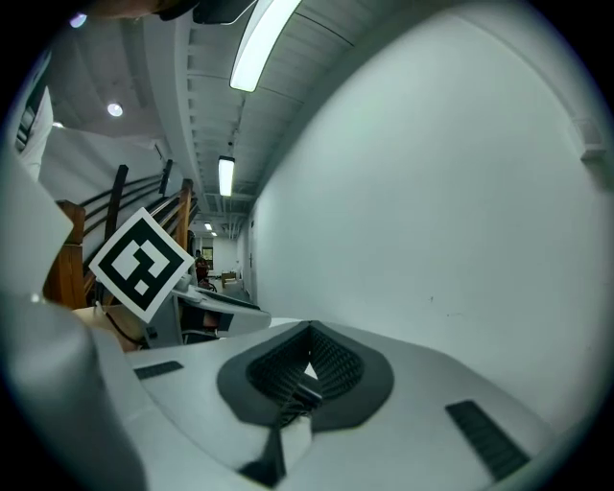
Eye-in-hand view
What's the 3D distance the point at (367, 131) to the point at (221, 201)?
3.73 m
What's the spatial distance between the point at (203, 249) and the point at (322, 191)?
5.14 m
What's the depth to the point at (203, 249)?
4.37 m
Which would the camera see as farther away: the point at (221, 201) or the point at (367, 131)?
The point at (221, 201)
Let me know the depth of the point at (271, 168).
2.01 m
